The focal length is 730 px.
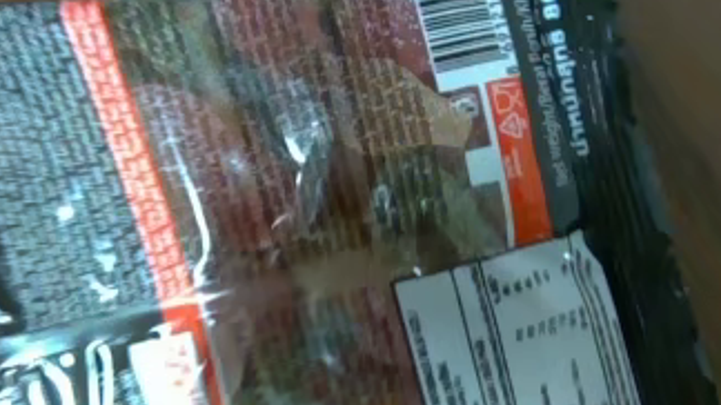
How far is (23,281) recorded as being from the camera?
138 millimetres

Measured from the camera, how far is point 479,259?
143 millimetres

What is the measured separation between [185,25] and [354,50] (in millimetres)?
33

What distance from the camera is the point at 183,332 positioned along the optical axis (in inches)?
5.51

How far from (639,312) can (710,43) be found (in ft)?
0.19

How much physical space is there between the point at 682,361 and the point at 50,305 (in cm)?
12.7

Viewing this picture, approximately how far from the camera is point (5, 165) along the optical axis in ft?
0.46

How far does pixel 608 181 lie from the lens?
0.15 metres

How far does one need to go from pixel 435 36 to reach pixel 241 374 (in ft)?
0.25

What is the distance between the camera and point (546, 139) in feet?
0.47

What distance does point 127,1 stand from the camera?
14.3cm

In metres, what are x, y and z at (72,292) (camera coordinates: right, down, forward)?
(-0.054, 0.017, 0.139)

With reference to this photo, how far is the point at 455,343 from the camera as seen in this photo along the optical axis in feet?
0.47

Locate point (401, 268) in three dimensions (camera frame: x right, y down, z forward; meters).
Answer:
(0.008, 0.013, 0.143)

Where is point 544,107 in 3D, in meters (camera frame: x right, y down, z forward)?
(0.037, -0.019, 0.145)

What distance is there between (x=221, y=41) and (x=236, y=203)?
3.1 cm

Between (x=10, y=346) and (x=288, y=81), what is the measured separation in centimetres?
7.3

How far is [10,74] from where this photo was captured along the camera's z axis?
0.461ft
